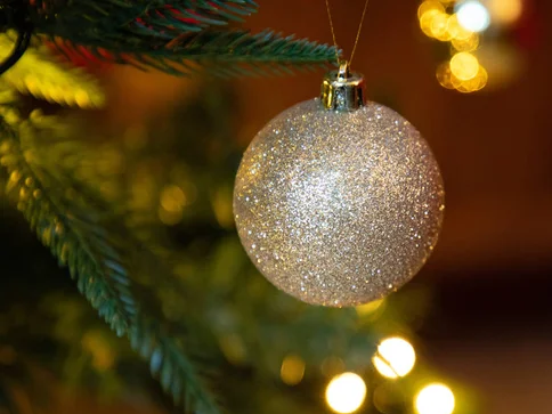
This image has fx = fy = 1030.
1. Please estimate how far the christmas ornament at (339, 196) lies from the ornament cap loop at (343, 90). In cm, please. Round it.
Somewhere around 3 centimeters.
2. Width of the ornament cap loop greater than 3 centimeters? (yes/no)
no
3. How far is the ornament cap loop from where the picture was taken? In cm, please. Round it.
It's 30 centimeters away.
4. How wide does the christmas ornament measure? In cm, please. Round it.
Something like 6 centimeters.
